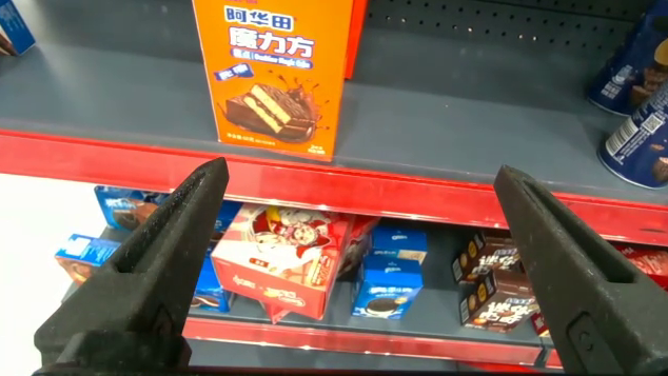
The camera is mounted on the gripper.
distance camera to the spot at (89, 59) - 36.0 cm
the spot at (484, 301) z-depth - 56.7 cm
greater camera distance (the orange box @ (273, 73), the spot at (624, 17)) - The spot at (624, 17)
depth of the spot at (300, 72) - 24.0 cm
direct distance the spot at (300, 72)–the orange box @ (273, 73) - 2.0 cm
